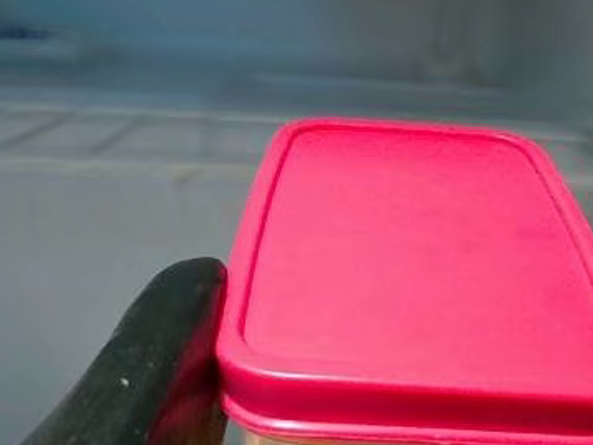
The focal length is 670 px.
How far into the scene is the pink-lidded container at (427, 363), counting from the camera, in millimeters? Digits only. 80
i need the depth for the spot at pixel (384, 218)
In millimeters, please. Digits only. 113
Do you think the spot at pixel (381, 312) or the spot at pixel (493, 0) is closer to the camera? spot at pixel (381, 312)
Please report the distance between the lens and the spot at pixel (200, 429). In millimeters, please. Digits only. 81
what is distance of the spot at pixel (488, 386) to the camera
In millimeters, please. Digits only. 76
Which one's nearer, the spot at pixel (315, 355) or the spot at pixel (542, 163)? spot at pixel (315, 355)
